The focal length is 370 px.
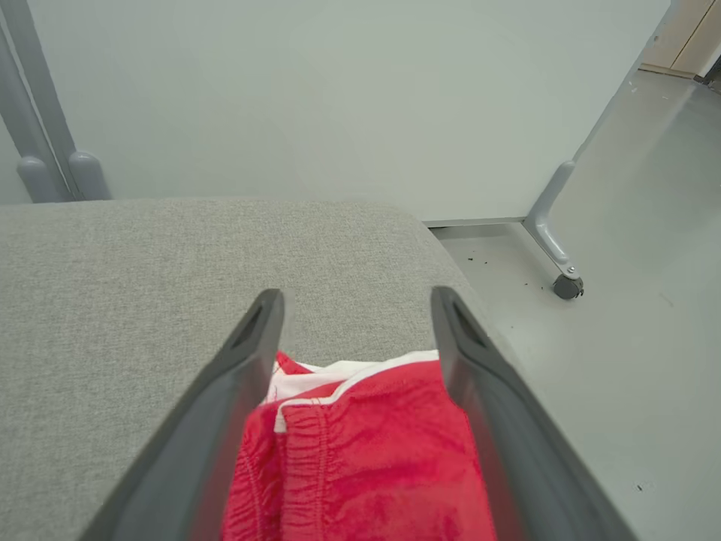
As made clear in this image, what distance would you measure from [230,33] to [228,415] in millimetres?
512

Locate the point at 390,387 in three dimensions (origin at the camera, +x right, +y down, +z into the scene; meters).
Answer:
(0.014, 0.054, 0.173)

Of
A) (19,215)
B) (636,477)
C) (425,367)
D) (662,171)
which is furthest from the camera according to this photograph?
(662,171)

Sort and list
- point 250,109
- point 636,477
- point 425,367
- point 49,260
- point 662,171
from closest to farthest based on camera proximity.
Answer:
point 425,367 → point 49,260 → point 250,109 → point 636,477 → point 662,171

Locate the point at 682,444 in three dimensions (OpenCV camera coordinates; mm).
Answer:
(543, 294, 626)

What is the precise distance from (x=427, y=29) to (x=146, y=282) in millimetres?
503

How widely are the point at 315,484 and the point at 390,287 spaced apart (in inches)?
5.88

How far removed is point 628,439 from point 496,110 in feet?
1.94

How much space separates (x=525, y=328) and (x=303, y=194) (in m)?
0.51

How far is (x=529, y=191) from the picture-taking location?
31.81 inches

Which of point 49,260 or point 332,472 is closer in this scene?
point 332,472

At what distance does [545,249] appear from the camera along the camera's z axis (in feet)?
2.81

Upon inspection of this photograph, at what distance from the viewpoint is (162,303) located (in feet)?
0.71

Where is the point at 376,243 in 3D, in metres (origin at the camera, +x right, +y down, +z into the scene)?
(0.013, -0.022, 0.300)

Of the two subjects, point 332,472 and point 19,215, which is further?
point 19,215

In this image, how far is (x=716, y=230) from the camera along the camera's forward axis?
1.18 metres

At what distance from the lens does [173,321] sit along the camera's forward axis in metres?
0.21

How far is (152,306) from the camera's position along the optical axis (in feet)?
0.70

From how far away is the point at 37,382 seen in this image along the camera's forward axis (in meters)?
0.17

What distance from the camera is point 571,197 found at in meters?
1.17

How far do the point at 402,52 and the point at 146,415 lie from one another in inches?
21.43

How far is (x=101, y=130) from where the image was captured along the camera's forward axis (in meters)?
0.47

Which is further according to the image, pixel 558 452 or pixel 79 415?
pixel 79 415
